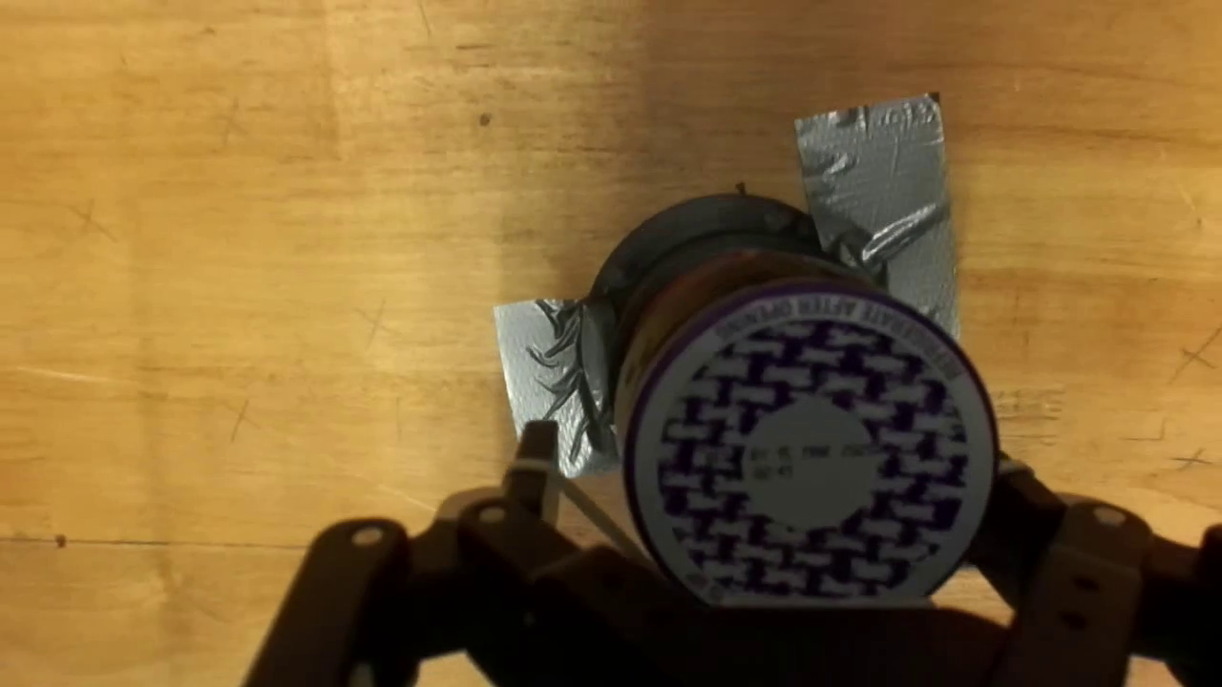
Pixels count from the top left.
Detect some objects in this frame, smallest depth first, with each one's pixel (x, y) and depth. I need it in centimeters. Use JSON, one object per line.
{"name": "silver duct tape strip", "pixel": [877, 196], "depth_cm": 24.2}
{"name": "silver duct tape strip", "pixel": [538, 342], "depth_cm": 25.7}

